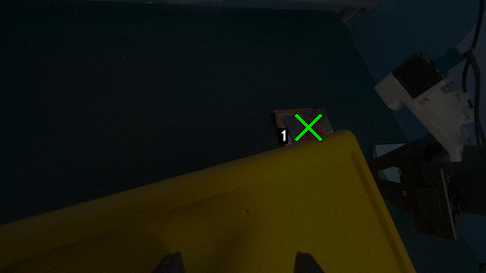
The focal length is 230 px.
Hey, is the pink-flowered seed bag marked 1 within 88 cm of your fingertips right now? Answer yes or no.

yes

